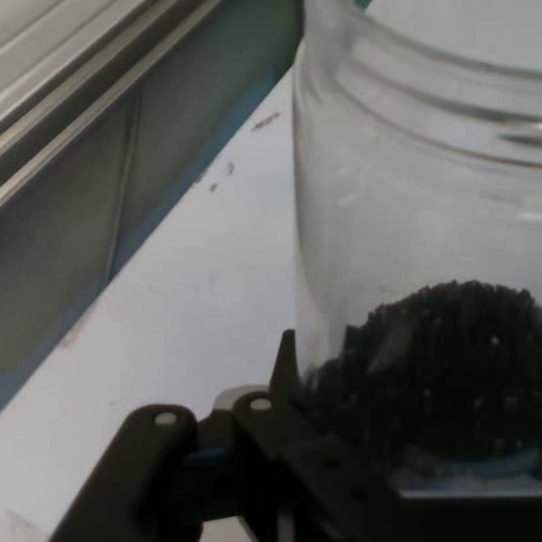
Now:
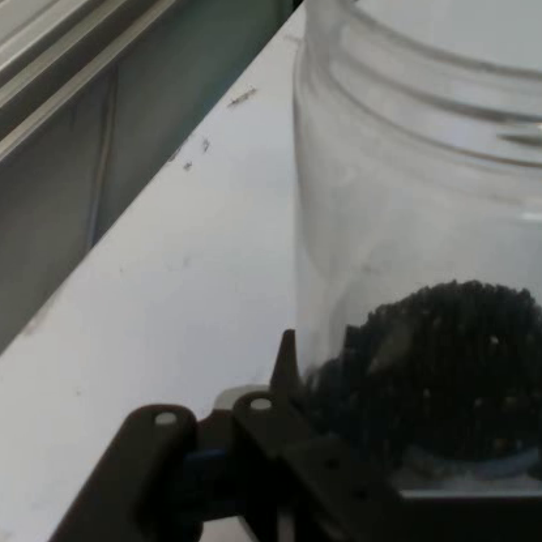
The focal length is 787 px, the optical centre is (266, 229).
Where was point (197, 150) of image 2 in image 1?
[223, 173]
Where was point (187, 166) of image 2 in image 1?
[212, 188]
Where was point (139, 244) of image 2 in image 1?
[166, 263]
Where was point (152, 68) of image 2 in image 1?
[173, 89]
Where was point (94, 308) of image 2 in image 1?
[125, 324]
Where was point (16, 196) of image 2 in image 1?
[43, 213]
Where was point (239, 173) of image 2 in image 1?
[261, 195]
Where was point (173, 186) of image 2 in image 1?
[198, 207]
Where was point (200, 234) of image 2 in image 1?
[224, 253]
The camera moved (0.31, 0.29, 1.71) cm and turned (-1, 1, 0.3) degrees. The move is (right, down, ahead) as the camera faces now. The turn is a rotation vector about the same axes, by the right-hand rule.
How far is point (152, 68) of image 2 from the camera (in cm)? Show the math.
Match in image 1: (173, 89)
Lens distortion: small
Corrected for the turn = (173, 89) rotated by (1, -1, -0.3) degrees = (158, 75)
Parallax in y = 75 - 68 = 7 px, too small to triangulate
Depth by eye ≈ 67.7 cm
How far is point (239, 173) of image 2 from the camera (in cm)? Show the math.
Match in image 1: (261, 195)
Lens distortion: small
Corrected for the turn = (261, 195) rotated by (1, -1, -0.3) degrees = (247, 181)
Parallax in x = 247 - 239 = 8 px, too small to triangulate
Depth by eye ≈ 34.7 cm
